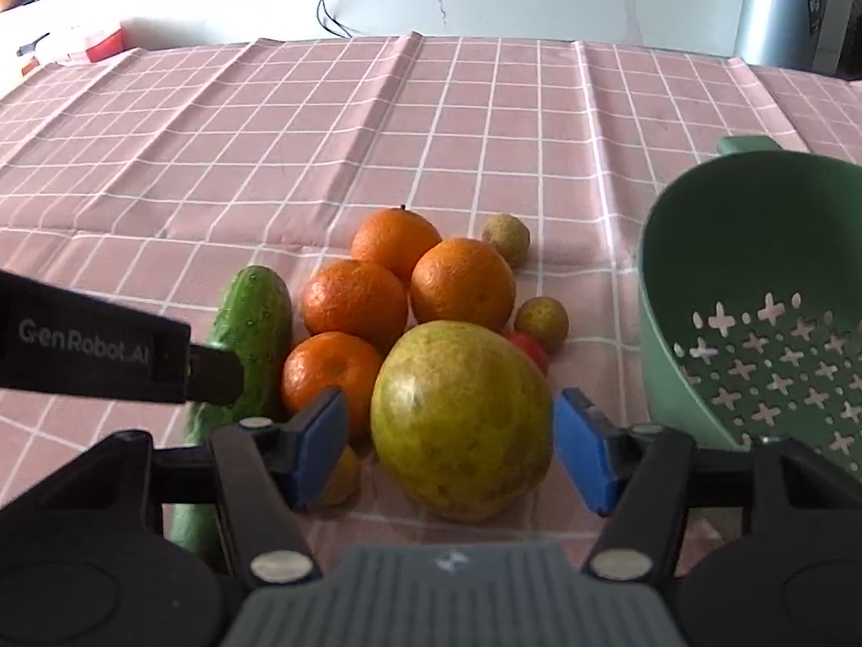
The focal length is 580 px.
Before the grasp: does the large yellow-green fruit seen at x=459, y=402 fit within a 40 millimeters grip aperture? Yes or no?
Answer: No
